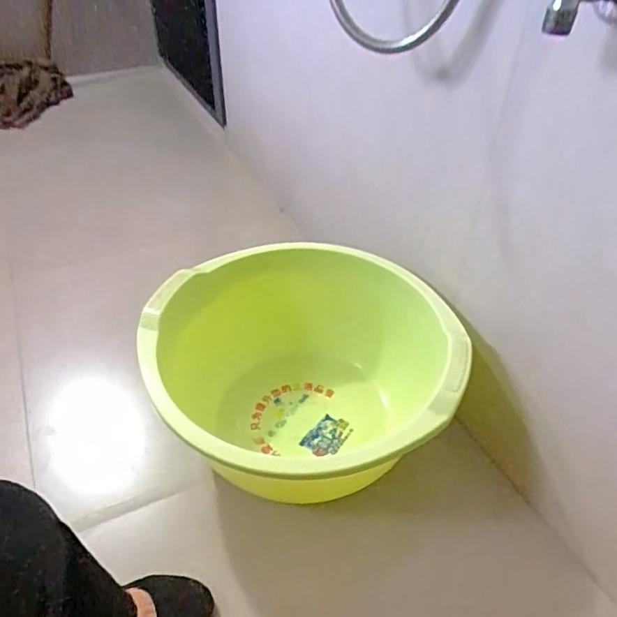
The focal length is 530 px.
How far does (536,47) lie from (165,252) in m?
1.008

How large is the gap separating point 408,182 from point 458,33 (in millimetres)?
663

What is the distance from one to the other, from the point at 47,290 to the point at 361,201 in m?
0.738

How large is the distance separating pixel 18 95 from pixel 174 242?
2.826 ft

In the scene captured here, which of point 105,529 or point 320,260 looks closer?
point 105,529

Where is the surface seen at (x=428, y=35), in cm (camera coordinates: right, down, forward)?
(13.5, -30.8, 59.7)

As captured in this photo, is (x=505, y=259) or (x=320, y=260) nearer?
(x=505, y=259)

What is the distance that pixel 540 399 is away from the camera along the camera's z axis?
0.666 meters

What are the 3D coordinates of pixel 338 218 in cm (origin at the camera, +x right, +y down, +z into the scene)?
(7.5, -23.0, 134.3)

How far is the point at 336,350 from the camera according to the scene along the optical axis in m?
0.882

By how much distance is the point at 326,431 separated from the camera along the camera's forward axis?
2.607 ft

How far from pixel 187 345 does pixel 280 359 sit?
15.3cm

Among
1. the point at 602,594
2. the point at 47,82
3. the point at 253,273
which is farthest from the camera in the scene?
the point at 47,82

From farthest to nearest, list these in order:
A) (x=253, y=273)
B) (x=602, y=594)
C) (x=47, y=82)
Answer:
1. (x=47, y=82)
2. (x=253, y=273)
3. (x=602, y=594)

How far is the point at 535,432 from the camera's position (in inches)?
26.58

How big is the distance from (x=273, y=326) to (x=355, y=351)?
0.144 m

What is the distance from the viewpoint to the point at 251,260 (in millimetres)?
819

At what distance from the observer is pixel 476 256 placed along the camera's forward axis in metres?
0.657

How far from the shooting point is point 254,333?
2.834ft

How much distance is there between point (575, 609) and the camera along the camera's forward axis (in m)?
0.590

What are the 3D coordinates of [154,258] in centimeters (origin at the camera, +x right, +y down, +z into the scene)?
(-39.2, -12.7, 134.6)

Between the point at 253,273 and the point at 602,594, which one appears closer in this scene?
the point at 602,594

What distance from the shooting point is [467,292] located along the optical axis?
0.681 metres
